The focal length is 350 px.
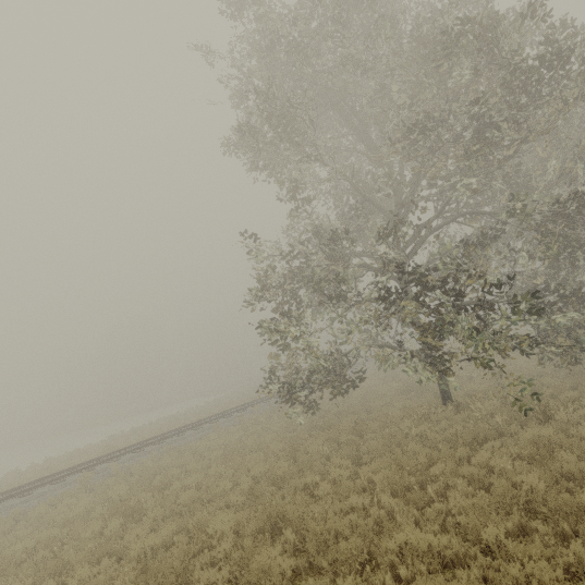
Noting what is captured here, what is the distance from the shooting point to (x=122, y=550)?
26.0 feet

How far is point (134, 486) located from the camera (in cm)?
1168

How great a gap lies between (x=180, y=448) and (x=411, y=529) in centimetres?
1377

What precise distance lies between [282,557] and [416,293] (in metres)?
6.32

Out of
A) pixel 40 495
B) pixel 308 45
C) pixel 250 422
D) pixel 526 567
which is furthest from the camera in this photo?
pixel 250 422

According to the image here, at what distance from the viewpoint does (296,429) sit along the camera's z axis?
15820 millimetres

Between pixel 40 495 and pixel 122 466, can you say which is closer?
pixel 40 495

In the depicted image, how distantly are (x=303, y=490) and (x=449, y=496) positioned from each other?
11.7ft

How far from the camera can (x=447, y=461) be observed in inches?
306

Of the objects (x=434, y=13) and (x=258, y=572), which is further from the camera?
(x=434, y=13)

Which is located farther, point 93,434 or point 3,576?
point 93,434

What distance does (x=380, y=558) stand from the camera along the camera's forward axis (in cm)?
542

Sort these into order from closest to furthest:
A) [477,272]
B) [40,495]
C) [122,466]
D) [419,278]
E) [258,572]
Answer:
1. [258,572]
2. [477,272]
3. [419,278]
4. [40,495]
5. [122,466]

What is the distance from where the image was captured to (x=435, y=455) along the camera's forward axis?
28.6 ft

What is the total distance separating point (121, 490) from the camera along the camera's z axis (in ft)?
38.9

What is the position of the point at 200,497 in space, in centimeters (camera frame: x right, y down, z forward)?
(-273, 613, 1007)

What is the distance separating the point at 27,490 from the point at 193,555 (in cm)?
1218

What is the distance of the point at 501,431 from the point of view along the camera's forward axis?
9982mm

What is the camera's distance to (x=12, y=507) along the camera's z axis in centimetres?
1337

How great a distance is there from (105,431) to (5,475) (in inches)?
909

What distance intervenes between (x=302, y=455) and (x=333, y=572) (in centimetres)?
578
